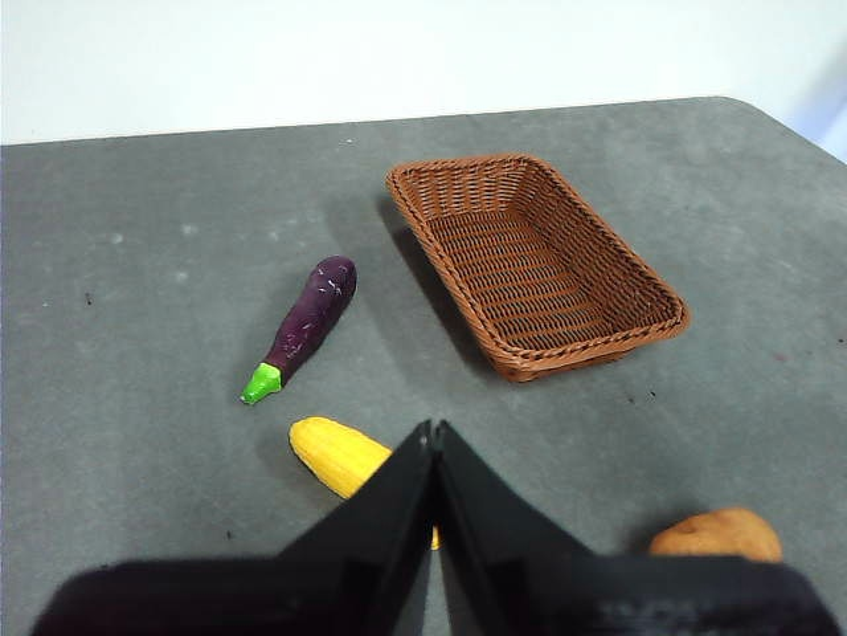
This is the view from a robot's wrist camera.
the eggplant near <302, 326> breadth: 3.6 cm
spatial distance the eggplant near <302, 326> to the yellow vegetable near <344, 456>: 12.9 cm
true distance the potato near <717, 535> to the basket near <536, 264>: 32.0 cm
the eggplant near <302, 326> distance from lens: 48.5 cm
